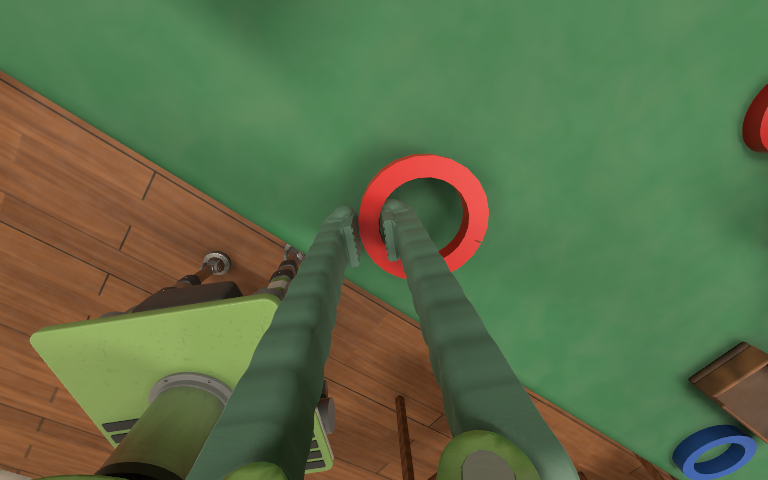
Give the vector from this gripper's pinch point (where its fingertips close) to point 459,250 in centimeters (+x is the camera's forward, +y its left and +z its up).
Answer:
(0.4, -7.5, -1.9)

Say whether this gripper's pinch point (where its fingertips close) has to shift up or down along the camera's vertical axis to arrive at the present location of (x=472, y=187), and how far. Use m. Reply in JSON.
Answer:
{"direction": "up", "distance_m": 0.031}

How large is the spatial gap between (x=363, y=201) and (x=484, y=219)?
99 mm

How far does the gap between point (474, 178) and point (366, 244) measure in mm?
99

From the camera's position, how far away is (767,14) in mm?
219

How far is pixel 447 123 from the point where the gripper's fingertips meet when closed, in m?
0.11

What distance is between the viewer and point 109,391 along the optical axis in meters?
0.63

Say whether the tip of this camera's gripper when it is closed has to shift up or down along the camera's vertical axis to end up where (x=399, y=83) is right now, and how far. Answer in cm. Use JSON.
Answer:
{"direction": "up", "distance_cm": 11.5}

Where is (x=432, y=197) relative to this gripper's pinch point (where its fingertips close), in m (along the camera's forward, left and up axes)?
(0.027, -0.056, 0.030)

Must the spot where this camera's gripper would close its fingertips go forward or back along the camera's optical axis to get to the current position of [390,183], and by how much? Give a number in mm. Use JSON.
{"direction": "back", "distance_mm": 20}

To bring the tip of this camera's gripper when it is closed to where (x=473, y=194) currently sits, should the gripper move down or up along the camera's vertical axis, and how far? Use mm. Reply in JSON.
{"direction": "up", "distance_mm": 26}

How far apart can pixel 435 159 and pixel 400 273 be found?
98 mm

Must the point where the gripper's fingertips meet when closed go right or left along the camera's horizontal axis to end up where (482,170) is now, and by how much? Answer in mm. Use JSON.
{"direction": "right", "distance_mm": 100}

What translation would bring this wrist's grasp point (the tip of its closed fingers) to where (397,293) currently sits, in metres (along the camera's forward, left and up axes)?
(0.065, -0.026, -0.067)

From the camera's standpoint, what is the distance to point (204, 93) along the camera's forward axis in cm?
22.0

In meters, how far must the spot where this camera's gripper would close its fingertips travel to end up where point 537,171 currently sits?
0.16

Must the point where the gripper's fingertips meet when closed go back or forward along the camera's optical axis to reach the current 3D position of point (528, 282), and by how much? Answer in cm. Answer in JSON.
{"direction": "forward", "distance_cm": 6.8}

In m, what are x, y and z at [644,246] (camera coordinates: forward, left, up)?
(0.292, -0.272, -0.007)

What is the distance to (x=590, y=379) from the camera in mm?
363

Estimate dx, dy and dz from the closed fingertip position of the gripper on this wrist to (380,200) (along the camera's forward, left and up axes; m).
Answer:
(-0.016, -0.008, 0.021)
